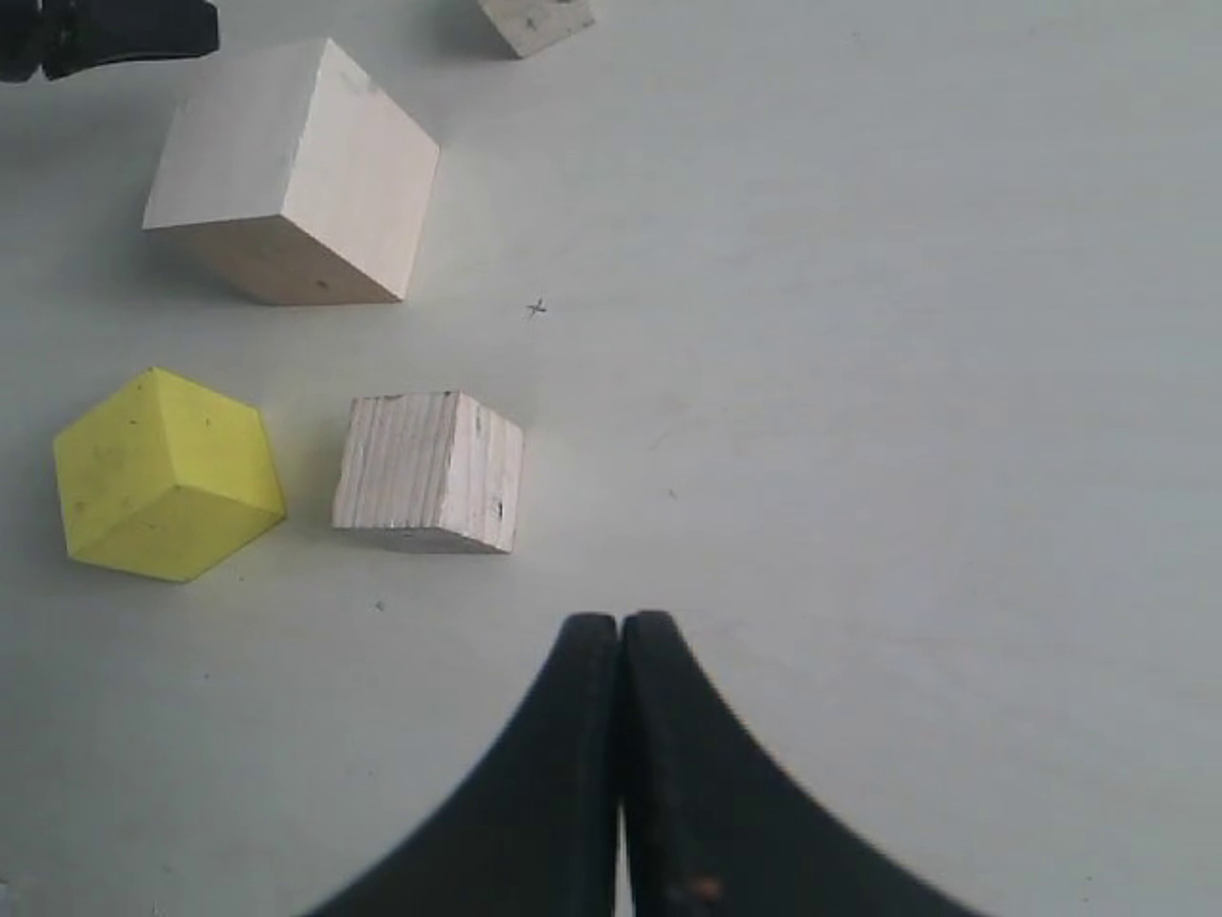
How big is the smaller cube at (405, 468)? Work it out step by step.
Real span: about 6.4 cm
Edges: (344, 463), (518, 480)
Span in pixels = sqrt((518 - 344)^2 + (480 - 463)^2) = 175 px
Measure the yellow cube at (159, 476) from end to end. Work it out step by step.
Real span: about 8.2 cm
Edges: (108, 400), (216, 562)
Span in pixels = sqrt((216 - 108)^2 + (562 - 400)^2) = 195 px
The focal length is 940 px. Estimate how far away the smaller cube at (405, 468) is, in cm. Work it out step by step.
Depth = focal length * real span / span in pixels = 940 * 6.4 / 175 = 34.4 cm
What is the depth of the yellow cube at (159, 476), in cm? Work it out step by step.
Depth = focal length * real span / span in pixels = 940 * 8.2 / 195 = 39.5 cm
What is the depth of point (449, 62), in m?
0.46
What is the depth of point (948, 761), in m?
0.28
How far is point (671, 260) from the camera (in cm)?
37.0
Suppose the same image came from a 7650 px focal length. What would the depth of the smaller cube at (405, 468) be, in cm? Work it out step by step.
Depth = focal length * real span / span in pixels = 7650 * 6.4 / 175 = 279.8 cm
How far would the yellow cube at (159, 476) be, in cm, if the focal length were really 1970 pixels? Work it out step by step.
Depth = focal length * real span / span in pixels = 1970 * 8.2 / 195 = 82.8 cm
